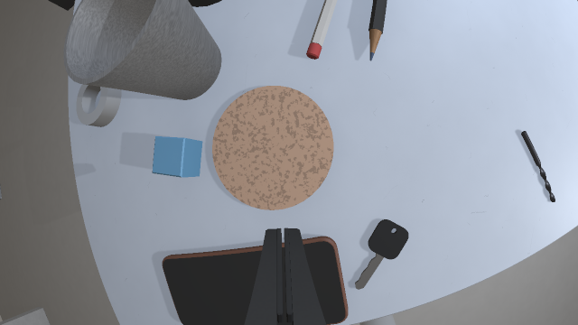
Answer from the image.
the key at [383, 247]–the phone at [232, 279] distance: 113 mm
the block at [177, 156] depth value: 174 mm
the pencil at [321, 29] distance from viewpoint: 176 mm
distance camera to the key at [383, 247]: 172 mm
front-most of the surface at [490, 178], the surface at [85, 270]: the surface at [490, 178]
